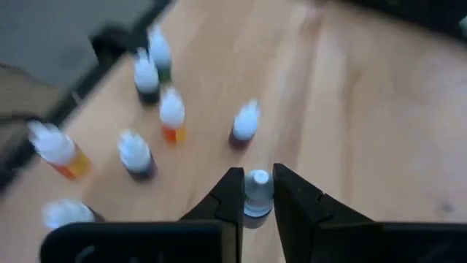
Which way would a fan aimed from the white cap at pixel [135, 153] at the small white-capped bottle at pixel [57, 149] push the air, left or right as seen by the camera? Answer: Left
Should the operator aim the camera further right or left to frame the white cap at pixel [135, 153] in the middle? Answer: Left
